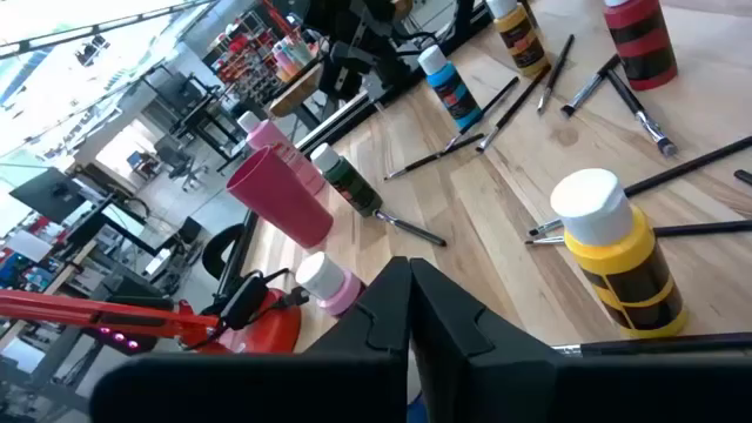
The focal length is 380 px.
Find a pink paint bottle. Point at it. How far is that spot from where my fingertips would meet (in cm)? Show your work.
Where the fingertips would meet: pixel (413, 281), depth ≈ 11.0 cm
Pink paint bottle: pixel (327, 281), depth ≈ 26.6 cm
Ahead = object depth − fingertip depth = 26.6 − 11.0 = 15.6 cm
Right of the fingertips ≈ -4.6 cm
Down from the fingertips ≈ 2.7 cm
Straight-line distance = √(ahead² + right² + down²) = √(15.6² + (-4.6)² + 2.7²) = 16.5 cm
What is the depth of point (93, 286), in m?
3.08
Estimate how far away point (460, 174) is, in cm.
40.3
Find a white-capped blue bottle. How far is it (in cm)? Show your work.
Location: (442, 76)
Opposite edges: (425, 51), (472, 120)
Apparent size = √((472 − 425)² + (120 − 51)²) = 83 px
Real size ≈ 9.6 cm
Distance = focal length × real size ÷ apparent size = 380 × 9.6 ÷ 83 = 44.0 cm
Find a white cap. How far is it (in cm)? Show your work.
Location: (589, 197)
Opposite edges: (574, 172), (610, 244)
Apparent size = √((610 − 574)² + (244 − 172)²) = 80 px
Real size ≈ 3.3 cm
Distance = focal length × real size ÷ apparent size = 380 × 3.3 ÷ 80 = 15.7 cm
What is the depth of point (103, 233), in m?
3.65
